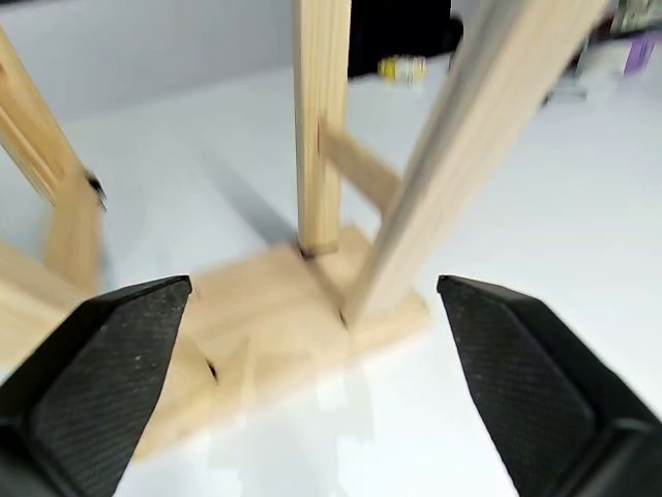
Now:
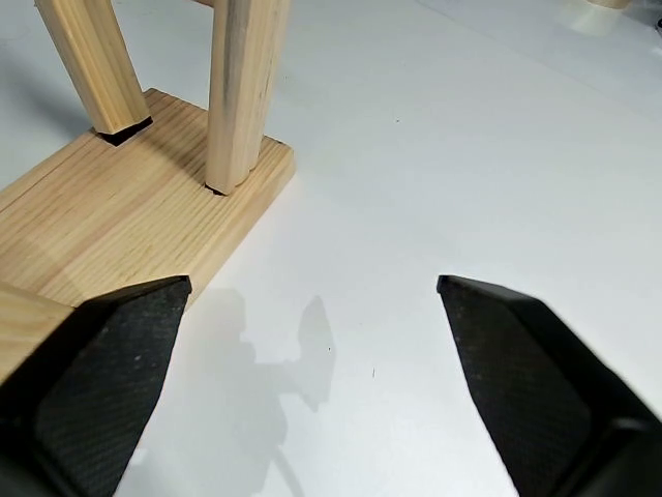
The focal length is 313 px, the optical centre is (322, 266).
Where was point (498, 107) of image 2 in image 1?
[605, 242]
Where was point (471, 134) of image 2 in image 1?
[573, 272]
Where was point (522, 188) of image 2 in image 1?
[639, 342]
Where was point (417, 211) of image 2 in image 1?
hidden
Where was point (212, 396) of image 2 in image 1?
out of view
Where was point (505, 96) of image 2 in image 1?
[614, 231]
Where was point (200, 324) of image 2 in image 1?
[289, 451]
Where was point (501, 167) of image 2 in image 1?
[611, 313]
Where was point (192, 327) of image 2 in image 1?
[282, 453]
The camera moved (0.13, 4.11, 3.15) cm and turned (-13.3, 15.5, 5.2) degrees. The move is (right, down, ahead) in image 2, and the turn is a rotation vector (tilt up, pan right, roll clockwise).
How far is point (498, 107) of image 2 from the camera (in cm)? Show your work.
Match in image 1: (605, 242)
Lens distortion: small
Without the rotation = (605, 242) rotated by (13.3, -15.5, -5.2) degrees = (482, 158)
Parallax in y = 158 − 107 = 51 px
Pixels from centre = 158 − 266 = -108 px
Depth = (focal length × move down − pixels from centre × move ahead) / parallax = (313 × 4.11 − (-108) × 3.15) / 51 = (1286.43 − (-340.2)) / 51 = 1626.63 / 51 = 31.9 cm
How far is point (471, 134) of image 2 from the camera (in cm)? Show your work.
Match in image 1: (573, 272)
Lens distortion: small
Without the rotation = (573, 272) rotated by (13.3, -15.5, -5.2) degrees = (457, 186)
Parallax in y = 186 − 134 = 52 px
Pixels from centre = 186 − 266 = -80 px
Depth = (focal length × move down − pixels from centre × move ahead) / parallax = (313 × 4.11 − (-80) × 3.15) / 52 = (1286.43 − (-252)) / 52 = 1538.43 / 52 = 29.6 cm
